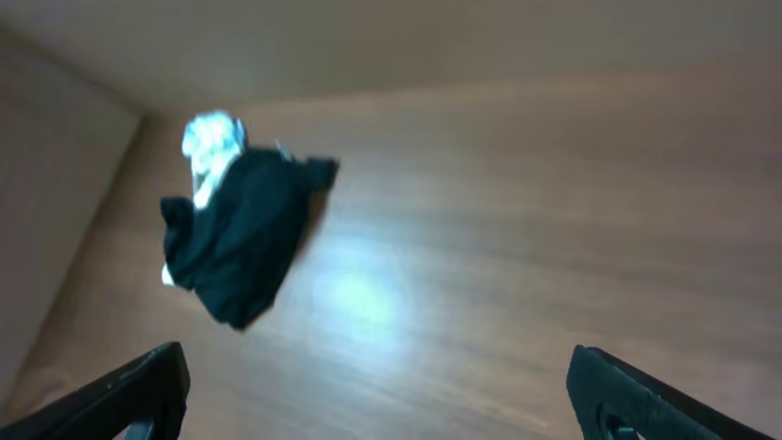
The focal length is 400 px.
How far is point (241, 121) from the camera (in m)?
0.74
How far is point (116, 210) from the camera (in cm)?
83.3
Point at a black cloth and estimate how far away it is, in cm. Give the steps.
Position in the image: (232, 240)
Edge pixels: (196, 292), (268, 149)
Span in the image = √((268 - 196)² + (292 - 149)²) = 160 px
Real span ≈ 23.0 cm
Depth = focal length · real span / span in the image = 400 · 23.0 / 160 = 57.5 cm
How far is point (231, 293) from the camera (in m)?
0.53
